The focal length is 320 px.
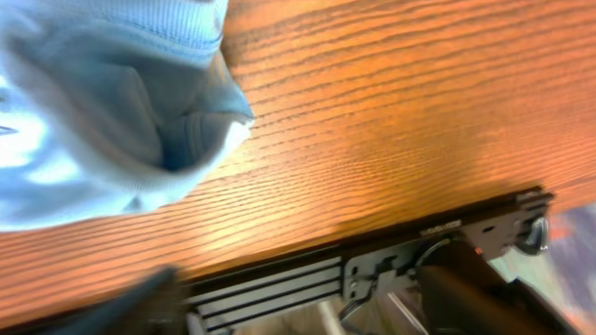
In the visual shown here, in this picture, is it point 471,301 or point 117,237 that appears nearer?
point 471,301

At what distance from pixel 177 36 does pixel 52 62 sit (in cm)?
6.2

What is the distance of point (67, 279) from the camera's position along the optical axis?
23.5cm

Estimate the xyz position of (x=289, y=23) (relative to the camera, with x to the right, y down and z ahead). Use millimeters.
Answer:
(-5, -86, 189)

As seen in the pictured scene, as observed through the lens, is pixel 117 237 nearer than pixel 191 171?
No

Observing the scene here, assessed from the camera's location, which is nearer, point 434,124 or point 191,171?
point 191,171

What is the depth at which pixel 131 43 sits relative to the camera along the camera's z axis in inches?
6.24

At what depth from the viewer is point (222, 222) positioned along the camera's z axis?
0.250 metres

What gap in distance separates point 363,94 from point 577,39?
0.643 feet

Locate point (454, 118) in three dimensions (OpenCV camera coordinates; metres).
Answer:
(0.132, -0.041, 0.265)

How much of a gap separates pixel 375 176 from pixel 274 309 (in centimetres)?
15.6

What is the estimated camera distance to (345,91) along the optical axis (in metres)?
0.223

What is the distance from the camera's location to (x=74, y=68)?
158 millimetres

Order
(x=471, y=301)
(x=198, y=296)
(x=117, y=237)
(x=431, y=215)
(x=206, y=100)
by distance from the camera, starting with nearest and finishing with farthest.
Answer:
1. (x=471, y=301)
2. (x=206, y=100)
3. (x=117, y=237)
4. (x=198, y=296)
5. (x=431, y=215)

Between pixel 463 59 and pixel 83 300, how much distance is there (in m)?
0.350

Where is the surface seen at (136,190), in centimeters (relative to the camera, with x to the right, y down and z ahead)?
(-8.9, 1.3, 17.5)

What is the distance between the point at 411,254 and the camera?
0.883 feet

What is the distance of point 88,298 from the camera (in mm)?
250

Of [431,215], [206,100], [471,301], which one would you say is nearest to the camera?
[471,301]

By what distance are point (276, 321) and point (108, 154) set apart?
0.229 metres

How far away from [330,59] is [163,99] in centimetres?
10.7

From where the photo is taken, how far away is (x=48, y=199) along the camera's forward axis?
0.573 ft

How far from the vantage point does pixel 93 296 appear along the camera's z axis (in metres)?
0.250
